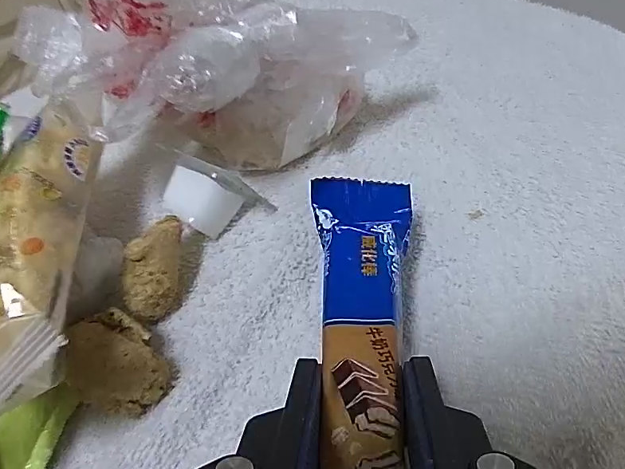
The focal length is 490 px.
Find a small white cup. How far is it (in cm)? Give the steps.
Location: (202, 202)
Opposite edges: (195, 230), (232, 172)
Apparent size = √((232 − 195)² + (230 − 172)²) = 69 px
Physical size ≈ 2.4 cm
Depth = focal length × physical size ÷ apparent size = 490 × 2.4 ÷ 69 = 17.0 cm
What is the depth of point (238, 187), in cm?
17.0
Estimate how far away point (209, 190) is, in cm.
16.8
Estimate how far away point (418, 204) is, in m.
0.167
